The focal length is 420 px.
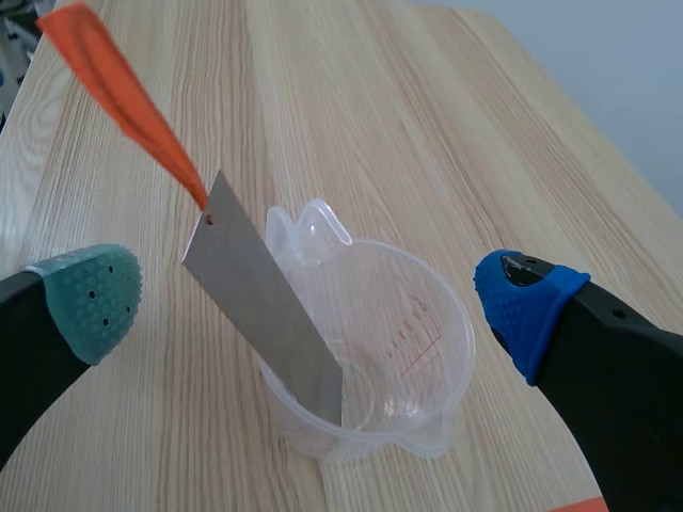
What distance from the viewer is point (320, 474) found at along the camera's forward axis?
212mm

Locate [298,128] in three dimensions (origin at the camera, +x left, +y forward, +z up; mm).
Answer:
(47, 390, 117)

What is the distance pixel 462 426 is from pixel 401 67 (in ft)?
1.36

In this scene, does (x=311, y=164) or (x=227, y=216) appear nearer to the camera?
(x=227, y=216)

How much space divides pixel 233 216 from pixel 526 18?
2.528ft

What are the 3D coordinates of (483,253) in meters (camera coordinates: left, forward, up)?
(-0.107, 0.329, 0.001)

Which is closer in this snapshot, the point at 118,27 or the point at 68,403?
the point at 68,403

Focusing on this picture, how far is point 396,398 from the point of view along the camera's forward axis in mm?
243

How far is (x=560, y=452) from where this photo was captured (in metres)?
0.24

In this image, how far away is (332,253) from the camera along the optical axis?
201 mm

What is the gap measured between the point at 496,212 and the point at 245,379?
0.25 m

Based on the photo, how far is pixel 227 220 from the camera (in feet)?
0.47

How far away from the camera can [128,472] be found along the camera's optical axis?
0.651ft

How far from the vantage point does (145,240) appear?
0.28 metres

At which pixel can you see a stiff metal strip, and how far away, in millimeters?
[267,299], 162 millimeters

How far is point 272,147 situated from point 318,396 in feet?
0.78

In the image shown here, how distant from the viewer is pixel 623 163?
17.68 inches

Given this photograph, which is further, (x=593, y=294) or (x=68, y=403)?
(x=68, y=403)

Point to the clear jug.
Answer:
(406, 351)
